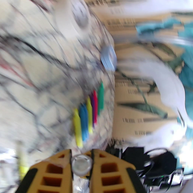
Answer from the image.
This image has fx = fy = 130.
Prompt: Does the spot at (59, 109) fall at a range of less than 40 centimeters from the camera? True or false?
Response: true

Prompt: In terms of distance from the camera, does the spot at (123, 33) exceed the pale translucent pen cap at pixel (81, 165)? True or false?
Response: true

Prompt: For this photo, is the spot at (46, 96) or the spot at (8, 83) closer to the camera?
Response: spot at (8, 83)

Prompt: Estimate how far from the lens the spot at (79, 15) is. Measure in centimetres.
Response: 27

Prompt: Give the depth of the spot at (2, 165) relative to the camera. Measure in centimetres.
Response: 12

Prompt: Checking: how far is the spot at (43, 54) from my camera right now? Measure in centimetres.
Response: 20

